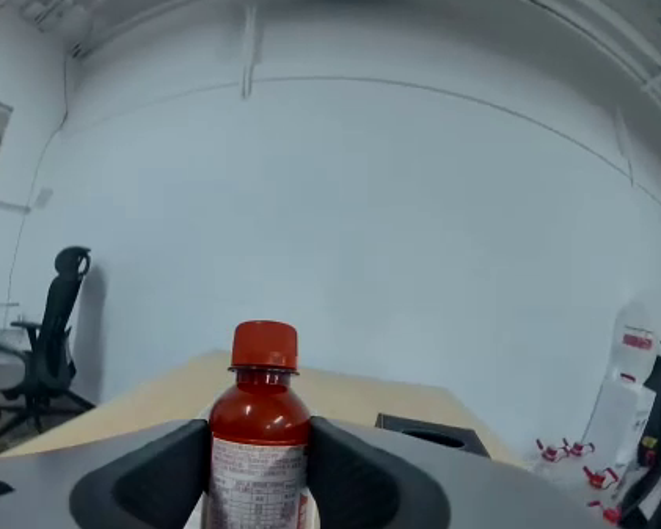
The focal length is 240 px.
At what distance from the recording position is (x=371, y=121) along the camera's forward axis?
1.085 meters

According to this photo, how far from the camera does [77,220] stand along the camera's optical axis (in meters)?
0.996

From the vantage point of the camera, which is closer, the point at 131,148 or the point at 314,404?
the point at 314,404

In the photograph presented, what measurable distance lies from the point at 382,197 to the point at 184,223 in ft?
3.036

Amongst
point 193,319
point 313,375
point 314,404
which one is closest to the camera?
point 314,404

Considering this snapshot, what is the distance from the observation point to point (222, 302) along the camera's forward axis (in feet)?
3.231

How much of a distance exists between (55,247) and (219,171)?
1.381 m

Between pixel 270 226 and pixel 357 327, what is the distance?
0.570 m

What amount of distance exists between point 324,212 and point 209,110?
0.855 metres

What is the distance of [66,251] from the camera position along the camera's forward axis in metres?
0.701

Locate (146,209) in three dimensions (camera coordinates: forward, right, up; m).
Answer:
(1.020, -0.949, 0.335)

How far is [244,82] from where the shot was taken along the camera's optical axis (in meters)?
1.081

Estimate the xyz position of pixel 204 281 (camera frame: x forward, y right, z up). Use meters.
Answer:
(0.992, -0.577, -0.069)

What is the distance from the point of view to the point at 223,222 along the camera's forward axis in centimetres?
102.3

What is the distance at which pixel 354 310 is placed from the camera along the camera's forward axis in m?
0.995

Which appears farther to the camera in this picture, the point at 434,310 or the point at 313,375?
the point at 434,310

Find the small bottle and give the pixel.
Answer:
(258,454)

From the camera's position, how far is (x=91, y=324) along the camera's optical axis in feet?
3.067
